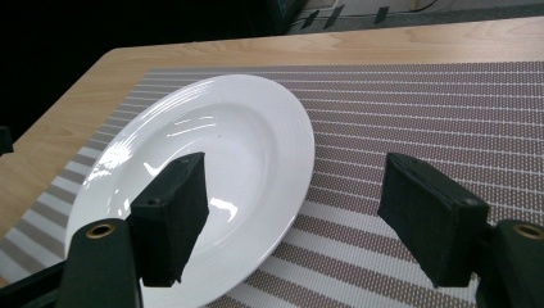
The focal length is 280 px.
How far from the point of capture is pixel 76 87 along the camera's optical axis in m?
0.472

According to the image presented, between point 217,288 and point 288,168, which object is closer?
point 217,288

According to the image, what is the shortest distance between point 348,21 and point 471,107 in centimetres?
146.9

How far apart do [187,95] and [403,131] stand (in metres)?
0.196

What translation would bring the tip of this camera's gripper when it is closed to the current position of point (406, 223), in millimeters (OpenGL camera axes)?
(33, -13, 25)

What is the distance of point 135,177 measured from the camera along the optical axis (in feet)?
0.834

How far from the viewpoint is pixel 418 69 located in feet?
0.781

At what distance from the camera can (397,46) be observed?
0.263 metres

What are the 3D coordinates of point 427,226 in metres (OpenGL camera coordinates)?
(0.043, -0.020, -0.076)

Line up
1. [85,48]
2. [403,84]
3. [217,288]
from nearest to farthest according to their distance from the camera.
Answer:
[217,288] < [403,84] < [85,48]

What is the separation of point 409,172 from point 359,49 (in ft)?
0.755

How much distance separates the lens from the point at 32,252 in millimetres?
272

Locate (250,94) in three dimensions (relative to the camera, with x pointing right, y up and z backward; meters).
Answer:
(-0.017, 0.053, -0.243)

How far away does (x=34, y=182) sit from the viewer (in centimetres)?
34.4

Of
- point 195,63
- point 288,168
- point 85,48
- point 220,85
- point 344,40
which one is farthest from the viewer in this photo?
point 85,48

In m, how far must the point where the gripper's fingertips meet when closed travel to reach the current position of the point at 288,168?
0.074

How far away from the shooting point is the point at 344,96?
0.251 metres

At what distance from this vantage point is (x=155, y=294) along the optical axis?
16.5cm

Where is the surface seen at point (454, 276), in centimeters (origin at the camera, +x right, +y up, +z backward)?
(4.8, -3.2, -7.2)

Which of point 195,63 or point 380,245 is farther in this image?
point 195,63

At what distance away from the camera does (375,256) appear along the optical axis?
16.9cm

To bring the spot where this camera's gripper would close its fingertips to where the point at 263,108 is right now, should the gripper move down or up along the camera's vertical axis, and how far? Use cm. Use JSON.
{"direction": "up", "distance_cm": 4.6}

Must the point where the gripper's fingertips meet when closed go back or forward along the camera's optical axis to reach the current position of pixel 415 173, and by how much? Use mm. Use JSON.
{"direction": "back", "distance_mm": 29}

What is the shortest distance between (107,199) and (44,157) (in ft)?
0.713

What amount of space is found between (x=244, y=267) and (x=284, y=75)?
0.690ft

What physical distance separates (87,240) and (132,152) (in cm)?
21.8
